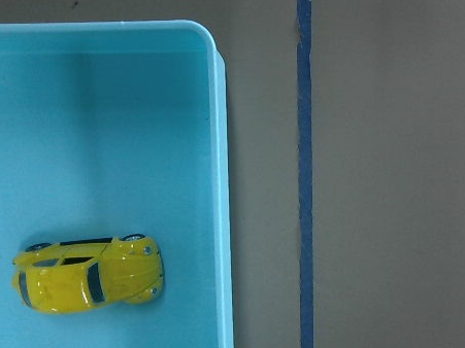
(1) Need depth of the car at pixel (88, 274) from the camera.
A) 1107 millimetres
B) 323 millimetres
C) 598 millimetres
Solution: B
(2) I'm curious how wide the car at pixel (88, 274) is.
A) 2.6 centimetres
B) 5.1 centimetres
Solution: B
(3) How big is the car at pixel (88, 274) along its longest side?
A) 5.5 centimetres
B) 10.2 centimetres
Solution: B
